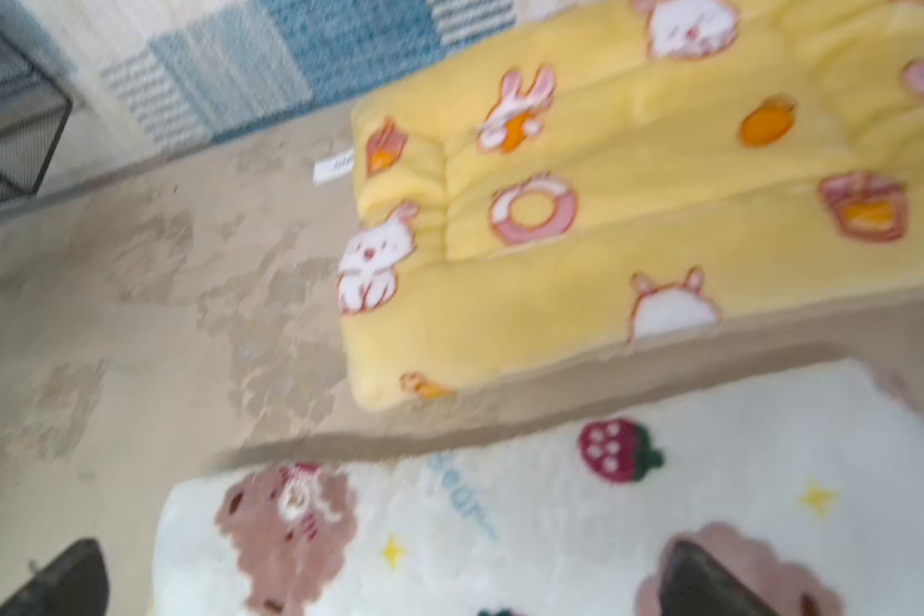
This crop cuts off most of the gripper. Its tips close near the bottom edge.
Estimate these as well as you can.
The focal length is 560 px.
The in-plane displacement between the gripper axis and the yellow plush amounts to 20.0 cm to the right and 0.8 cm up.
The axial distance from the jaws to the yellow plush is 24.4 cm.
